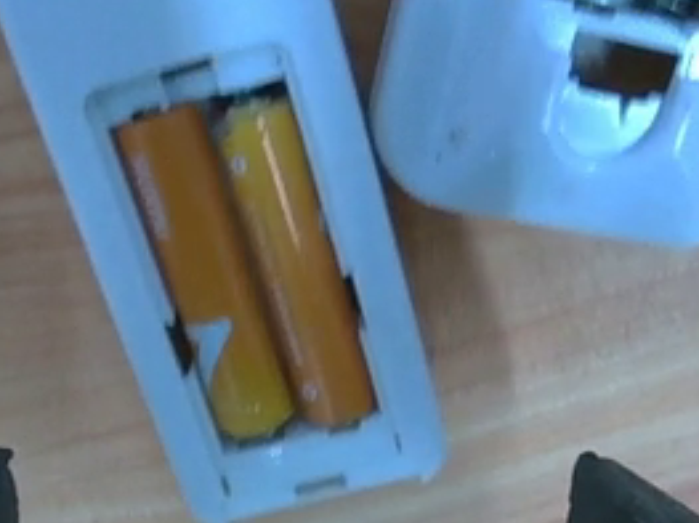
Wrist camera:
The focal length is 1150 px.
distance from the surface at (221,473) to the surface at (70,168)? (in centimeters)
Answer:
4.5 cm
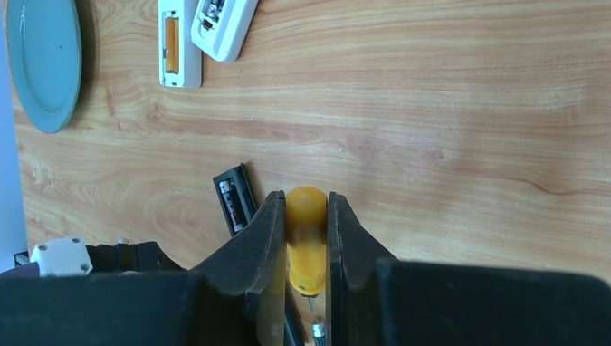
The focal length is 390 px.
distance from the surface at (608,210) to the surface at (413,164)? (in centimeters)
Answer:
9.5 cm
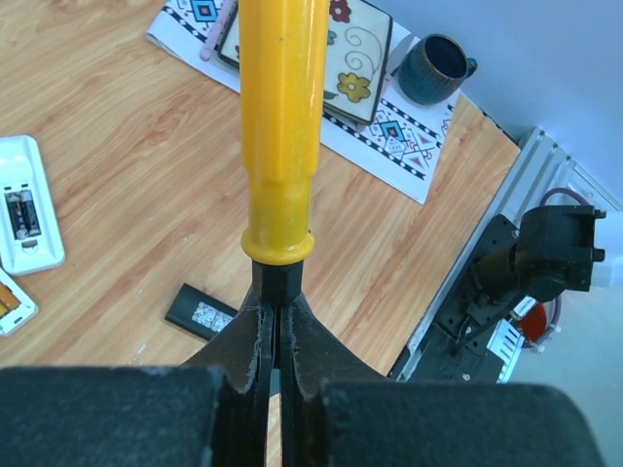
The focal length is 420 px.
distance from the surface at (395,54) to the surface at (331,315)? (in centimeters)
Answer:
40.6 cm
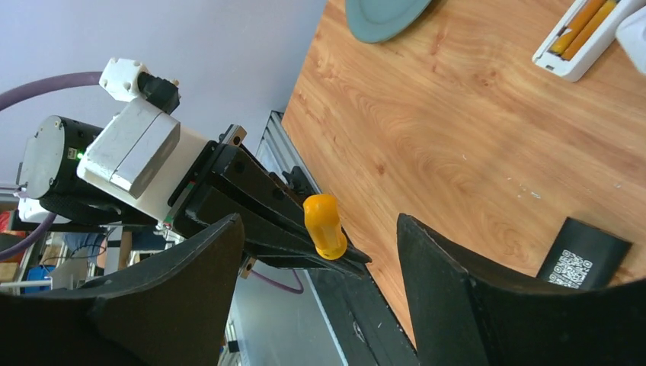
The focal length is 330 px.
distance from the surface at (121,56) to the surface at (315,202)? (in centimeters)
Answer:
63.6 cm
